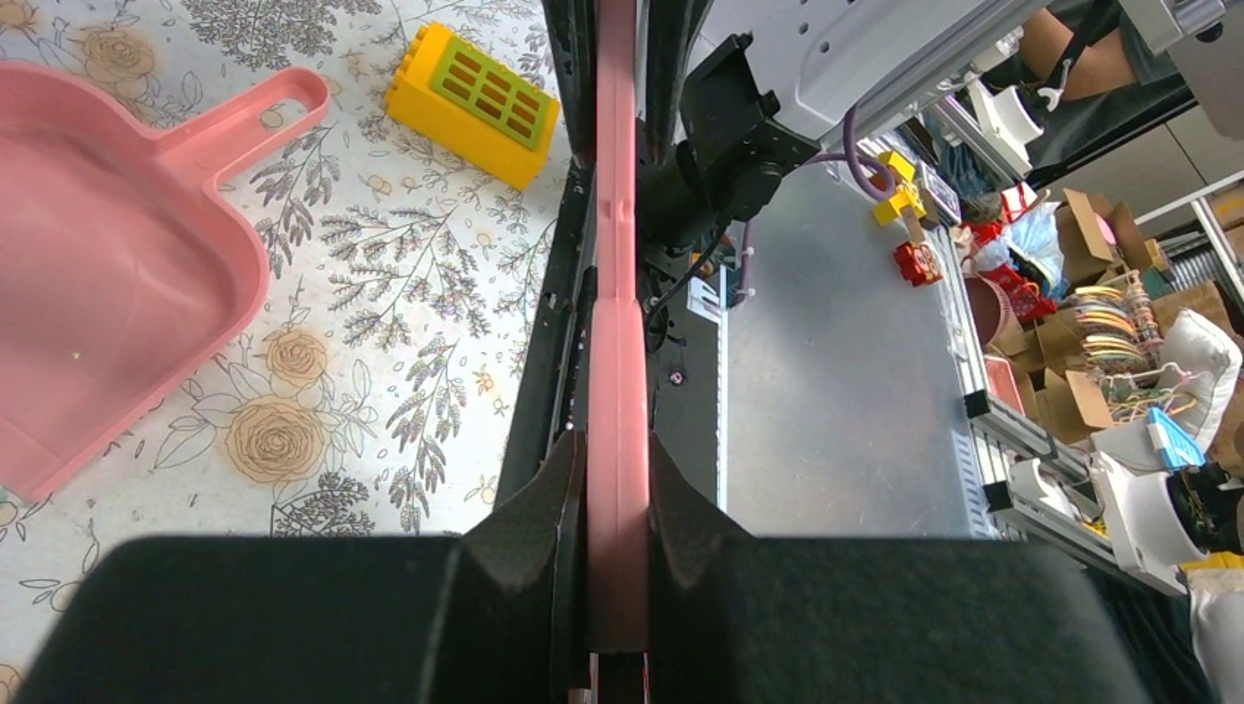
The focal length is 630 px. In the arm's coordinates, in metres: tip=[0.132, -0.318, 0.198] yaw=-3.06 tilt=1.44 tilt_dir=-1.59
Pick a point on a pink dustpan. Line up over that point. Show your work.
Pink dustpan: pixel (131, 253)
Going straight down, the gripper lands at: (374, 573)
Error right in the picture ≈ -0.131 m
Error up in the picture ≈ 0.118 m
Picture right, in the arm's axes = (cos(yaw), sin(yaw)) = (cos(-3.06), sin(-3.06)) = (-0.997, -0.082)
Picture up, in the arm's axes = (-sin(yaw), cos(yaw)) = (0.082, -0.997)
Move = error right × picture right + error up × picture up = -0.131 × (-0.997, -0.082) + 0.118 × (0.082, -0.997) = (0.140, -0.107) m
Target = tip + move = (0.132, -0.318) + (0.140, -0.107) = (0.272, -0.425) m
Distance to move = √(0.140² + (-0.107)²) = 0.176 m
Already lined up (within 0.02 m)? 0.176 ≥ 0.02, so no
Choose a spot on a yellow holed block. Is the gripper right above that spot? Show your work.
Yellow holed block: pixel (459, 99)
Going straight down, the gripper lands at: (374, 573)
Error right in the picture ≈ -0.016 m (measured parallel to the ground, though from here the point appears right of the landing spot)
Error up in the picture ≈ 0.270 m
Picture right, in the arm's axes = (cos(yaw), sin(yaw)) = (cos(-3.06), sin(-3.06)) = (-0.997, -0.082)
Picture up, in the arm's axes = (-sin(yaw), cos(yaw)) = (0.082, -0.997)
Move = error right × picture right + error up × picture up = -0.016 × (-0.997, -0.082) + 0.270 × (0.082, -0.997) = (0.038, -0.268) m
Target = tip + move = (0.132, -0.318) + (0.038, -0.268) = (0.170, -0.586) m
Distance to move = √(0.038² + (-0.268)²) = 0.271 m
Lined up (within 0.02 m)? 0.271 ≥ 0.02, so no
